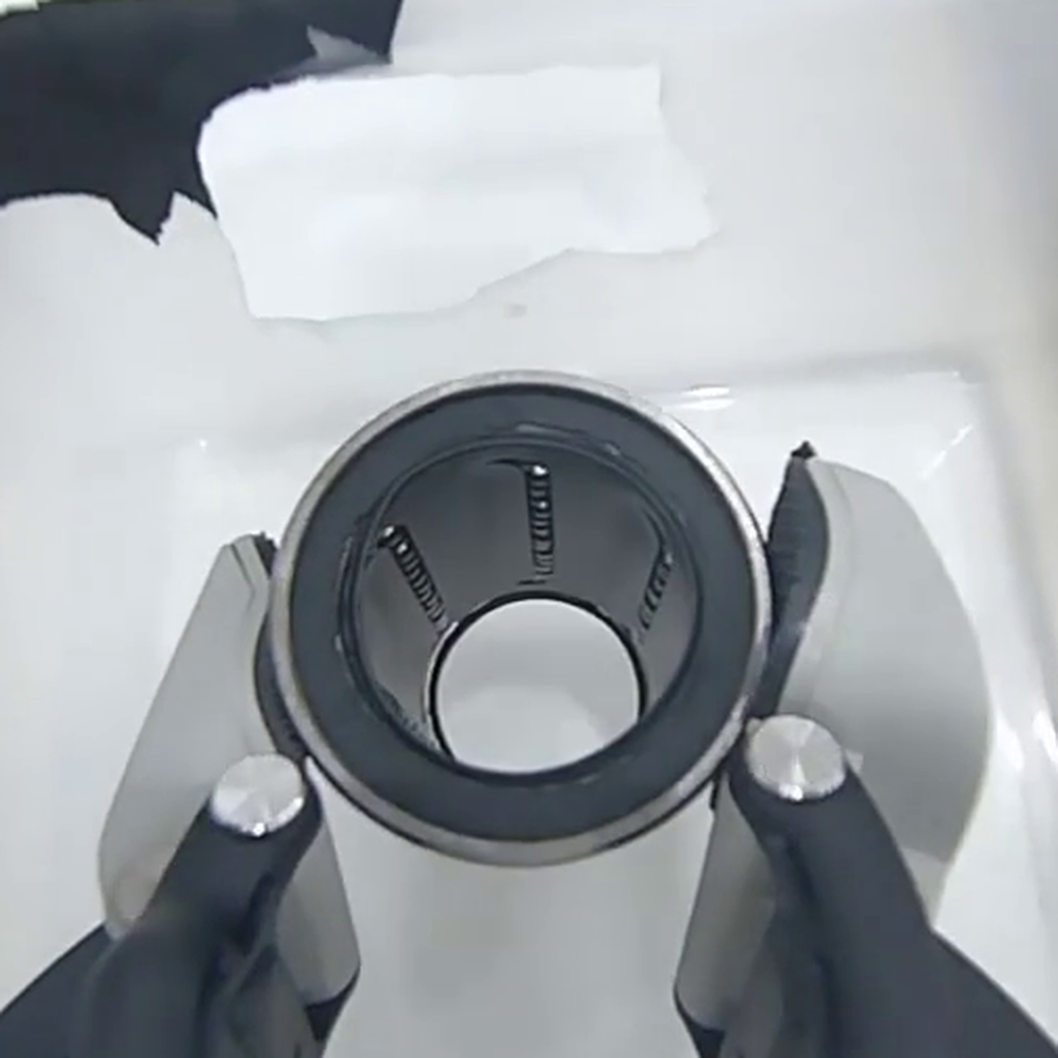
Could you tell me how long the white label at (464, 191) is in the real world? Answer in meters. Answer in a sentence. Taking its longest dimension, the white label at (464, 191) measures about 0.067 m.
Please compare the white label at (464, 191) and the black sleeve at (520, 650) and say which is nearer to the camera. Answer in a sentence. From the camera's viewpoint, the closer of the white label at (464, 191) and the black sleeve at (520, 650) is the white label.
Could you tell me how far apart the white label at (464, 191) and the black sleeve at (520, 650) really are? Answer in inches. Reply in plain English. Straight-line distance, the white label at (464, 191) to the black sleeve at (520, 650): 3.5 in.
